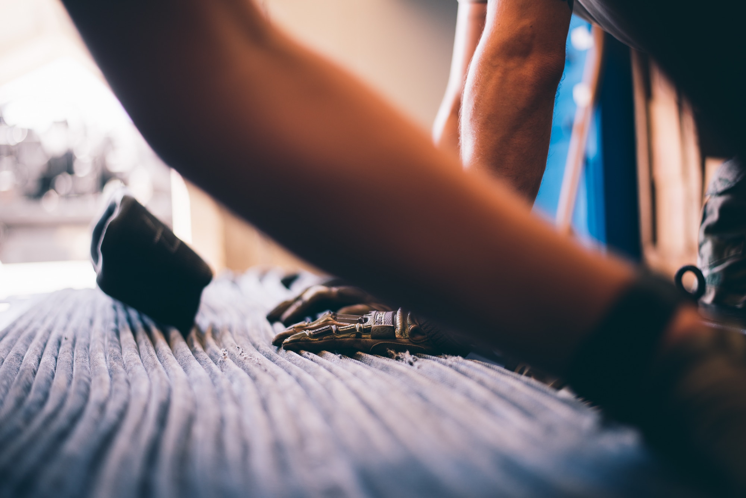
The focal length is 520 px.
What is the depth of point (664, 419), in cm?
31.9
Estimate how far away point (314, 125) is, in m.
0.343
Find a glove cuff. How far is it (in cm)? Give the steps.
Pixel: (625, 347)
Endpoints: (598, 404), (659, 277)
Size in pixels = √((659 − 598)² + (404 − 277)²) = 141 px
True size ≈ 8.7 cm
Depth = focal length × true size / size in pixels = 520 × 8.7 / 141 = 32.1 cm
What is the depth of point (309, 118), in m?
0.344
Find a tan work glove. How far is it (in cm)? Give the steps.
Pixel: (367, 335)
Endpoints: (278, 335), (463, 350)
Size in pixels = √((463 − 278)² + (350 − 335)²) = 186 px
True size ≈ 19.5 cm
Depth = focal length × true size / size in pixels = 520 × 19.5 / 186 = 54.5 cm
